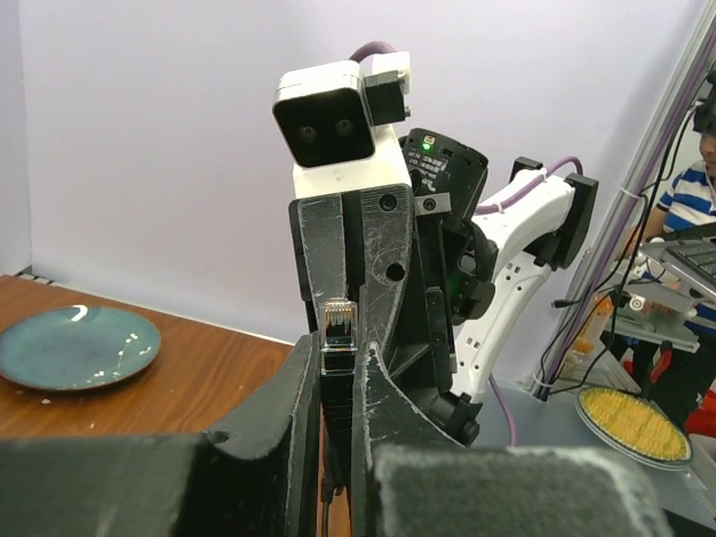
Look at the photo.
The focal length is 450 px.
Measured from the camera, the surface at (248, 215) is 32.2 in away.
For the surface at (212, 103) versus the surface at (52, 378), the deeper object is the surface at (212, 103).
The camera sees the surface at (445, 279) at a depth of 8.9 in.
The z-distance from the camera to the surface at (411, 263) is 8.2 in.
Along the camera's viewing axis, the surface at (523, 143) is 28.7 in out.
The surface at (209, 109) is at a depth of 29.8 in.
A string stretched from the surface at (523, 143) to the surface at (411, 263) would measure 24.1 in.
